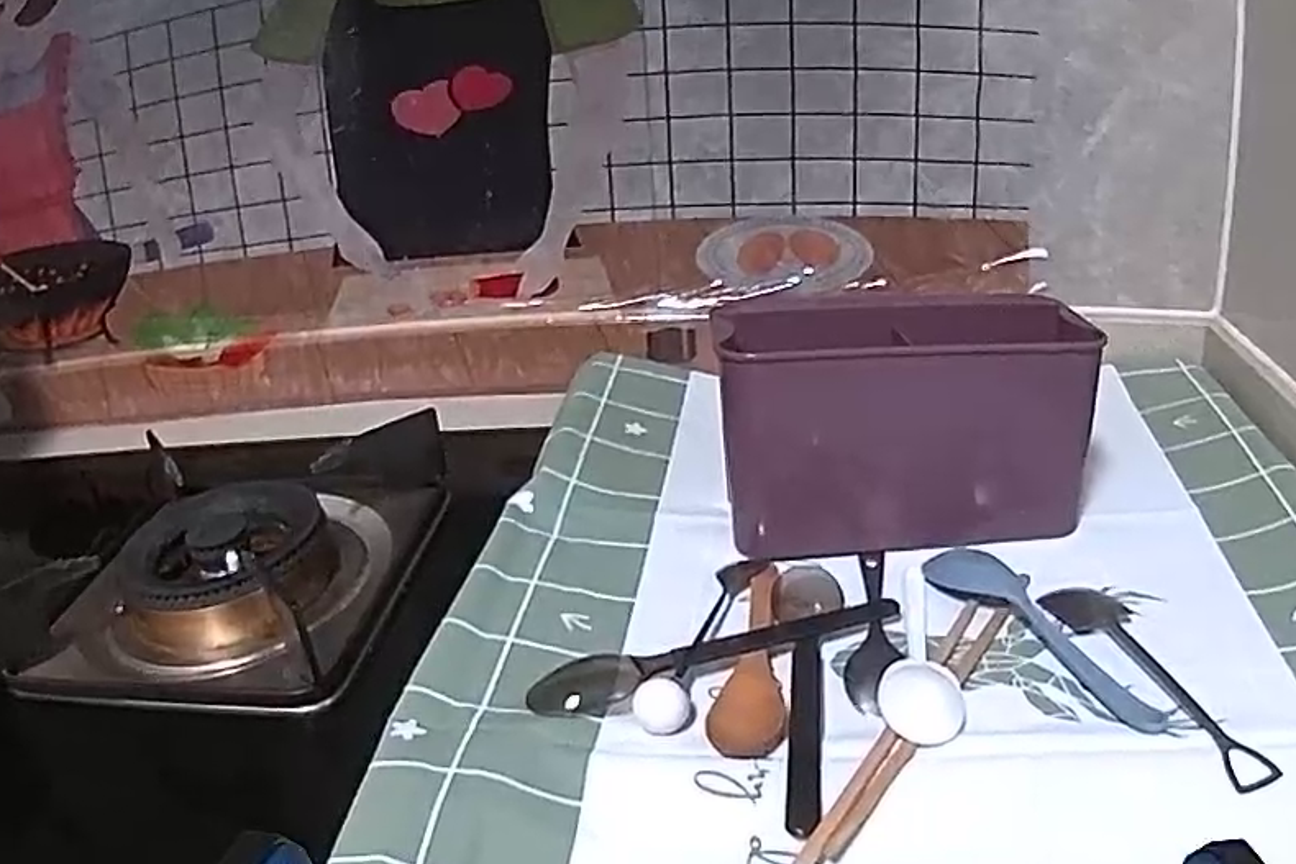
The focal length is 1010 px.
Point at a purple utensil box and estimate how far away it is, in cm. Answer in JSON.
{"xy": [878, 422], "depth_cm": 46.8}
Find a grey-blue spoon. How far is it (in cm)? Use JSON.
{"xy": [978, 577], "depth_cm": 46.9}
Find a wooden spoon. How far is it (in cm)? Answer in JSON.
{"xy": [750, 718], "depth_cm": 38.6}
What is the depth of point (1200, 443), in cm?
57.0
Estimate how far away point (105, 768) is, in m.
0.364
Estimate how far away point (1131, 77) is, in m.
0.587
